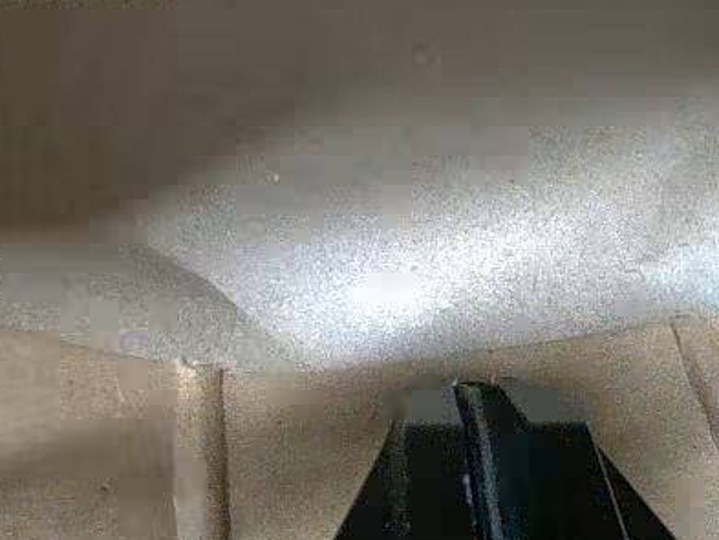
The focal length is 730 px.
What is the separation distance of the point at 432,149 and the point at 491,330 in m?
0.030

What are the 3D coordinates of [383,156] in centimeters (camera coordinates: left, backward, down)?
(-0.4, -11.5, -1.7)

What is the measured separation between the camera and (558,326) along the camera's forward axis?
10.8 cm

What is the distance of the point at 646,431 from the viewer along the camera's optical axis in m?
0.102

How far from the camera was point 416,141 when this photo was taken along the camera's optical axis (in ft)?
0.379

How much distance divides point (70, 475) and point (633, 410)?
7.9 cm

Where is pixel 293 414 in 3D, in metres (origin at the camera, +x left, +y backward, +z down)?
(0.009, -0.101, 0.020)

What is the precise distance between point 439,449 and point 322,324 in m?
0.037

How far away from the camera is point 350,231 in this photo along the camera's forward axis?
110 millimetres

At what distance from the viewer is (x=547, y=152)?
11.4 centimetres

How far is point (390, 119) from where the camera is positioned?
117 millimetres

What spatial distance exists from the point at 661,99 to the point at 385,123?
4.5 cm

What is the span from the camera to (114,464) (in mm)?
94

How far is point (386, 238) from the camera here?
0.110m

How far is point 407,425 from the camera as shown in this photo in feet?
0.251

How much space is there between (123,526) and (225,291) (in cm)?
3.5

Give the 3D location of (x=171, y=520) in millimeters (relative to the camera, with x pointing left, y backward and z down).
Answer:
(24, -92, 32)

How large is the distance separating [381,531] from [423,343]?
44mm
